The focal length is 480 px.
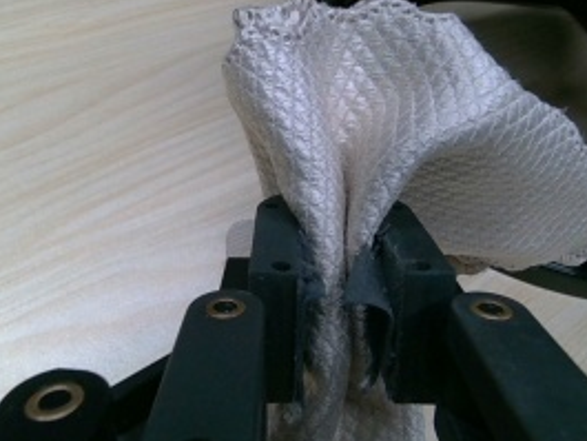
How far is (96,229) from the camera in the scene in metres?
0.182

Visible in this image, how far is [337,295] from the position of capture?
9.0 centimetres

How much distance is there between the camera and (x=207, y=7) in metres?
0.280

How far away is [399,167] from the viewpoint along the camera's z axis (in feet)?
0.311

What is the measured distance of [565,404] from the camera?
5.3 centimetres

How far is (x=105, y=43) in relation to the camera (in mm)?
248

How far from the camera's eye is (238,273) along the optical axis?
88 millimetres

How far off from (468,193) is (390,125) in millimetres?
30

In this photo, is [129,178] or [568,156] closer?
[568,156]

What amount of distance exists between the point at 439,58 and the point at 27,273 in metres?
0.151

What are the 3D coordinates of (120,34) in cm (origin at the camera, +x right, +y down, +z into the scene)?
(-9.3, -10.0, 25.5)

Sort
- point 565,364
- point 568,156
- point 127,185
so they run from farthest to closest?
point 127,185
point 568,156
point 565,364

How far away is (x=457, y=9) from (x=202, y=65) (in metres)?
0.180

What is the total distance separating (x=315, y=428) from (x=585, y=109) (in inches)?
10.30

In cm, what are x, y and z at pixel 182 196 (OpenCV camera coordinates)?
(-4.5, -1.0, 19.6)

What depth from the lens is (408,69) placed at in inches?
4.02

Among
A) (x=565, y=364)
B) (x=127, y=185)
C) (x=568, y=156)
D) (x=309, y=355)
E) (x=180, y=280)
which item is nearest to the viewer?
(x=565, y=364)

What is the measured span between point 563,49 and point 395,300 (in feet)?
0.985

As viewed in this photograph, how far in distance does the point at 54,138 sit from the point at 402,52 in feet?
0.537

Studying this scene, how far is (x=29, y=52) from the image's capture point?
236 millimetres

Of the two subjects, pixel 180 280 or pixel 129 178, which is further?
pixel 129 178

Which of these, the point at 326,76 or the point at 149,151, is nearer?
the point at 326,76

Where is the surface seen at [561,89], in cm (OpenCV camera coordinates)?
(15.6, -7.6, 27.8)
